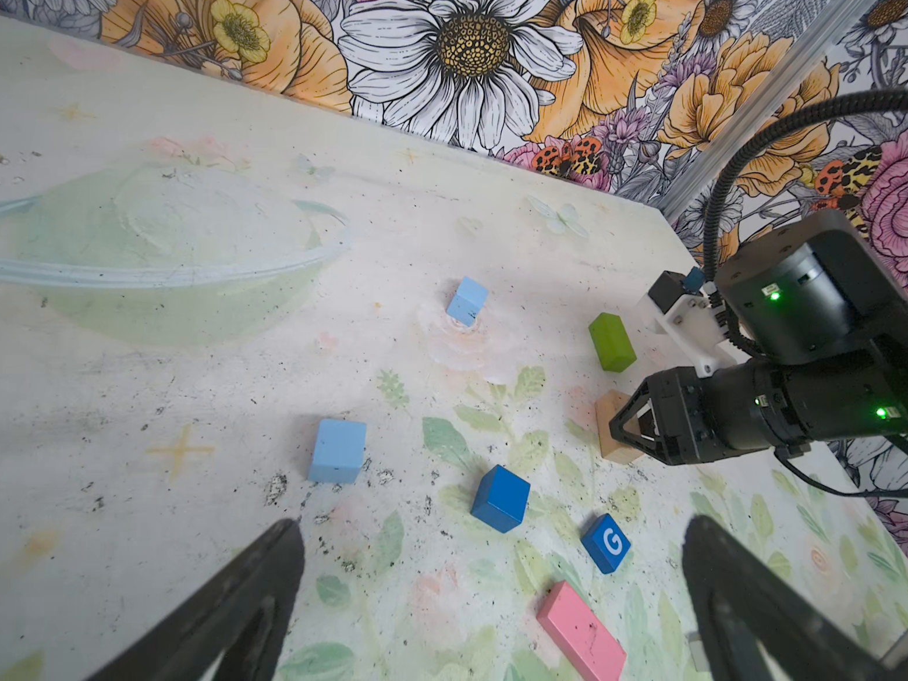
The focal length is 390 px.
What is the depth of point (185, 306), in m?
0.294
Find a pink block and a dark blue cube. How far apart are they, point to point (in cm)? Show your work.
Pink block: pixel (580, 636), depth ≈ 26.8 cm
Dark blue cube: pixel (500, 498), depth ≈ 28.3 cm
Difference in the image plane ≈ 9.8 cm
Depth difference = 28.3 - 26.8 = 1.5 cm
Distance = √(difference in the image plane² + depth difference²) = √(9.8² + 1.5²) = 9.9 cm
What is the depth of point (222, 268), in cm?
32.5
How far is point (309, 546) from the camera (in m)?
0.242
